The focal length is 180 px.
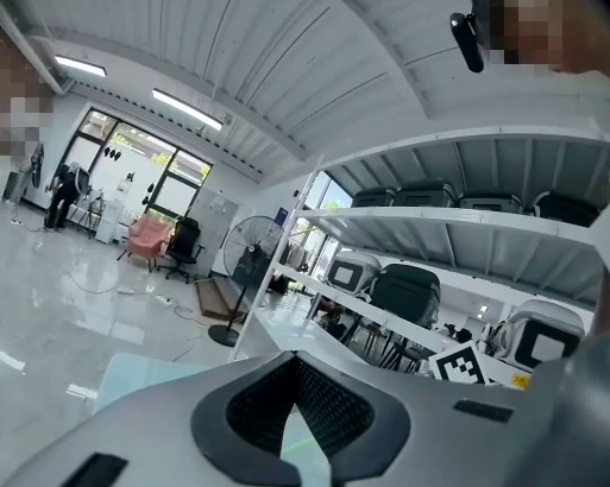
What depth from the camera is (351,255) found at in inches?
39.98

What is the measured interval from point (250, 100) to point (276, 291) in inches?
161.31

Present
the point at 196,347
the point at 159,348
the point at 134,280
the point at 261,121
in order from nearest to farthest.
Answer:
the point at 159,348
the point at 196,347
the point at 134,280
the point at 261,121

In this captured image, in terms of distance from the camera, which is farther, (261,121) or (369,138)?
(261,121)

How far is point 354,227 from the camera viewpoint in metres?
1.12

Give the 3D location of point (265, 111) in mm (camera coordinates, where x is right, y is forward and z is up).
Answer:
(-517, 2205, 1875)

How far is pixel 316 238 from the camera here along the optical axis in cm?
540.5

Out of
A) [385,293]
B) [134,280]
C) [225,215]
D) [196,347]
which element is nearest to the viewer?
[385,293]

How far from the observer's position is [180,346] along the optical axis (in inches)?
48.72

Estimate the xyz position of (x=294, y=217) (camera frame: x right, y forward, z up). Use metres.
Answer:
(-0.080, 1.347, 0.194)

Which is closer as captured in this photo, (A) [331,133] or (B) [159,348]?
(B) [159,348]

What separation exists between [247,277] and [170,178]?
3.17 m

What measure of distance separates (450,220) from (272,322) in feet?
3.60

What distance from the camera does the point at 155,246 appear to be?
7.812ft

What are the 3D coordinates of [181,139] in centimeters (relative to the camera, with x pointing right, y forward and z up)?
(-255.1, 305.7, 227.0)

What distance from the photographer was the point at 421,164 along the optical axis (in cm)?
89.9

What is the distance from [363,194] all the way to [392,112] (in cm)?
127.2

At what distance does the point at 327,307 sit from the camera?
3.23 meters

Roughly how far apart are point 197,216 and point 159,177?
51.81 inches

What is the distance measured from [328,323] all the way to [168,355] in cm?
218.9

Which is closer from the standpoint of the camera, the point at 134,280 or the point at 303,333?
the point at 303,333

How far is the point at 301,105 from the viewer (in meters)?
1.93

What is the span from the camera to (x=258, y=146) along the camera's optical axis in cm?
314.3
